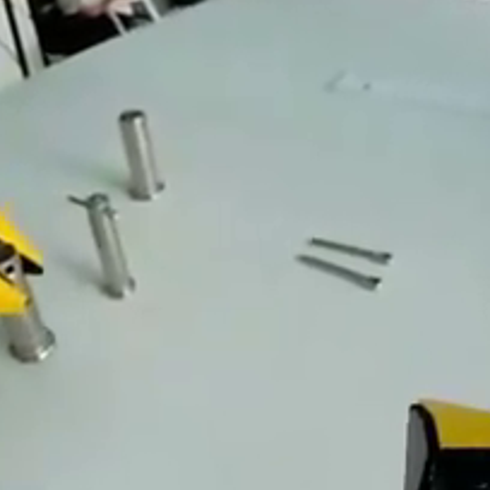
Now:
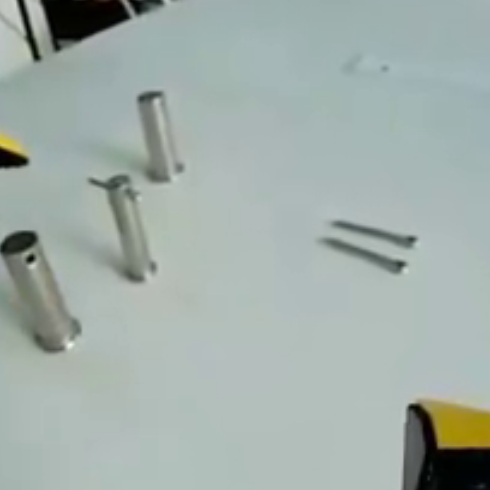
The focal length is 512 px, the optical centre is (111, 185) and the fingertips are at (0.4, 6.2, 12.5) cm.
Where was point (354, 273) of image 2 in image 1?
[330, 289]
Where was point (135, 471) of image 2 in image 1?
[112, 480]
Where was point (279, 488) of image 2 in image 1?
out of view
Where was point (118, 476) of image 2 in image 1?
[95, 484]
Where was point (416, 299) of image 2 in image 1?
[394, 312]
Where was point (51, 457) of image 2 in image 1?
[30, 464]
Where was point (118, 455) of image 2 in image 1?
[95, 463]
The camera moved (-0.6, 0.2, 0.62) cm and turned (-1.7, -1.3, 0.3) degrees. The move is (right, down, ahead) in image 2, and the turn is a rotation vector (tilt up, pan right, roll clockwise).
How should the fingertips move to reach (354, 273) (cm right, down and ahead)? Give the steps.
Match in image 1: (330, 289)
Lens distortion: too large to triangulate
Estimated depth ≈ 24.6 cm
Right of the camera ≈ 12.8 cm
Down from the camera ≈ 4.7 cm
Offset = (right, down, depth) - fingertips = (12.8, 4.7, 24.6) - (0.4, 6.2, 12.5) = (12.4, -1.5, 12.1) cm
If I closed now, would that point be between the fingertips? no
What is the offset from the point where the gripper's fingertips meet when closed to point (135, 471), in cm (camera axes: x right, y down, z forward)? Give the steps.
Match in image 1: (112, 480)
Lens distortion: too large to triangulate
Estimated depth ≈ 18.3 cm
Right of the camera ≈ 1.0 cm
Down from the camera ≈ 11.6 cm
Offset = (right, down, depth) - fingertips = (1.0, 11.6, 18.3) - (0.4, 6.2, 12.5) = (0.6, 5.4, 5.8) cm
If I closed now, would that point be between the fingertips? no
